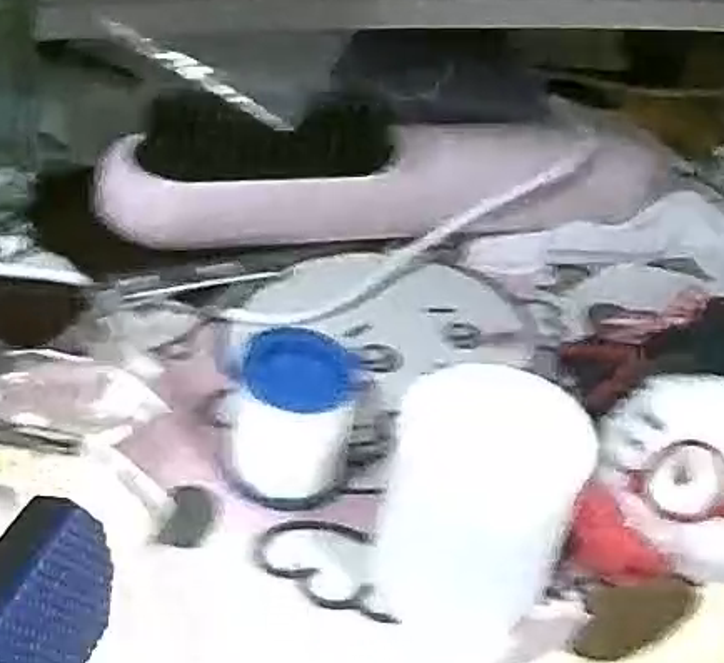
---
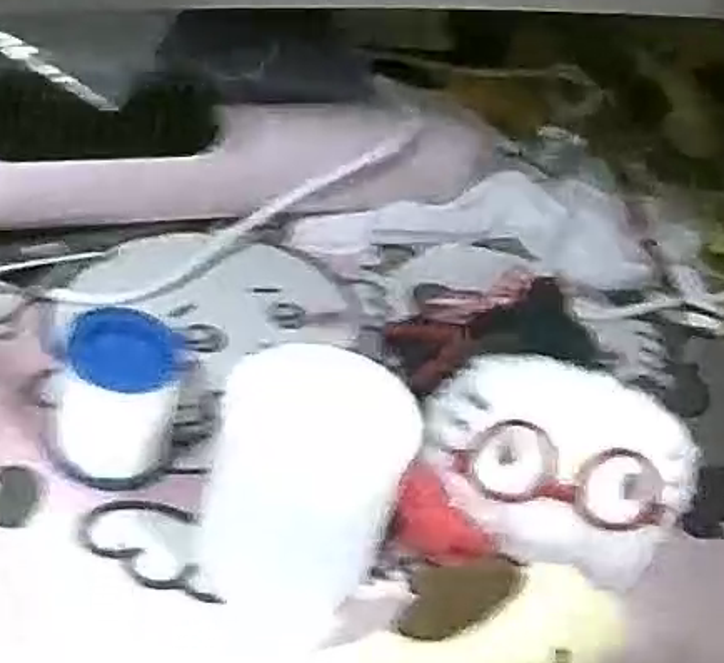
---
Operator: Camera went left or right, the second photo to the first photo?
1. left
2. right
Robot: 1
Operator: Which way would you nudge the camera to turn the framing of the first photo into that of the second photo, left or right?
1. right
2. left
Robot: 1
